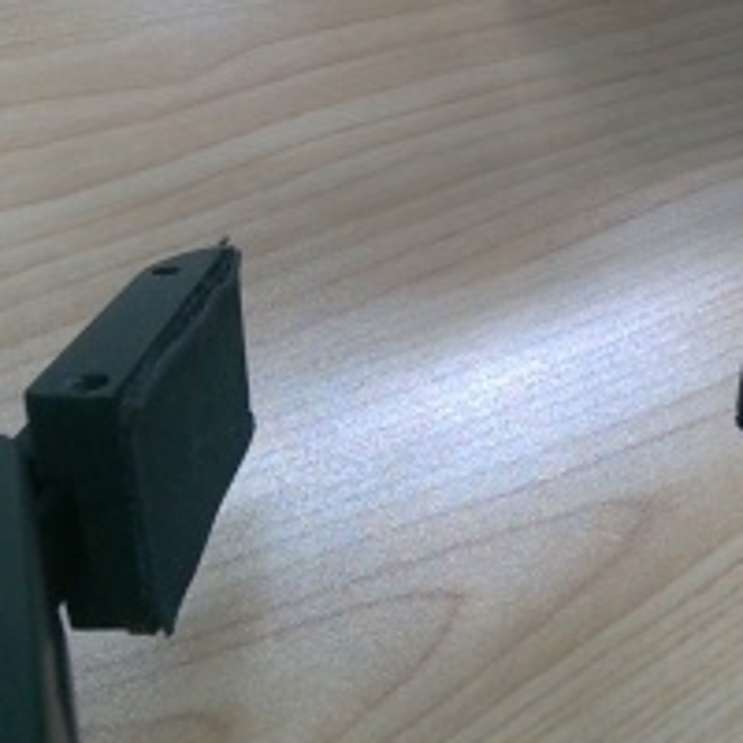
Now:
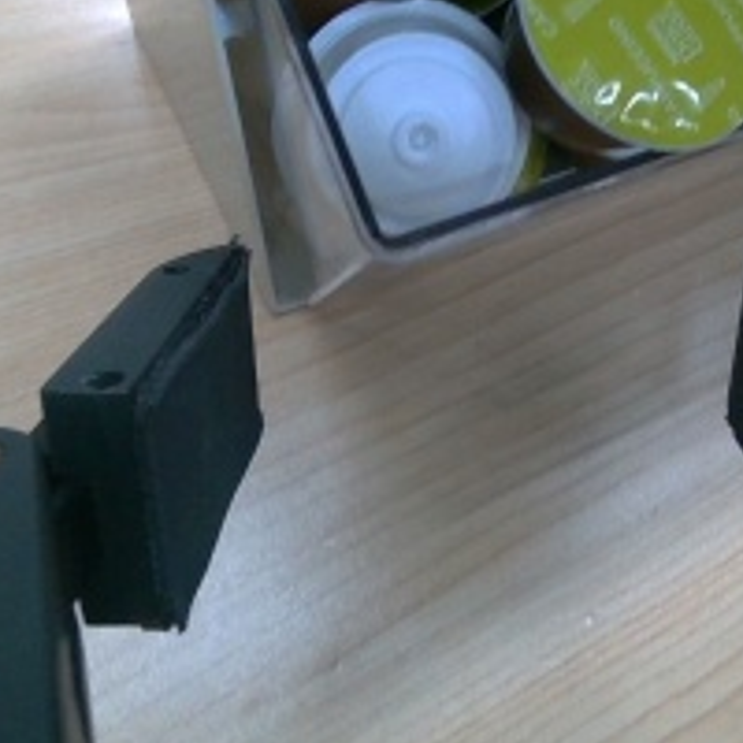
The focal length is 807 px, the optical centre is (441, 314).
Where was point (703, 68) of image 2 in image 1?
out of view
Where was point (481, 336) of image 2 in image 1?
[653, 28]
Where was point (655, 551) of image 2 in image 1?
out of view
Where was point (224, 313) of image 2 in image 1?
on the gripper
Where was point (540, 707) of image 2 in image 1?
[739, 312]
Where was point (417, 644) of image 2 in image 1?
[623, 251]
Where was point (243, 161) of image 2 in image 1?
out of view
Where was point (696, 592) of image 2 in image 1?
out of view
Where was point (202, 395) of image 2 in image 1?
on the gripper
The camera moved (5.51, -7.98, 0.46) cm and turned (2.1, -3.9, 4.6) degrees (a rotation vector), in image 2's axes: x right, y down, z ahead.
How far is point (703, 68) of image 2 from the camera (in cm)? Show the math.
Same point in image 1: out of view, so can't triangulate
Depth by eye ≈ 14.3 cm
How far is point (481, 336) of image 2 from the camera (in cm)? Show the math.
Same point in image 1: (653, 28)
Lens distortion: small
With the camera's turn undone = (653, 28) rotated by (-2.1, 3.9, -4.6) degrees = (687, 37)
Disparity in y = 37 - 336 = -299 px
Pixels from centre = 37 - 314 = -277 px
Depth = (focal length * move down - pixels from centre * move ahead) / disparity = (807 * (-7.98) - (-277) * 0.46) / (-299) = (-6439.86 - (-127.42)) / (-299) = -6312.44 / (-299) = 21.1 cm
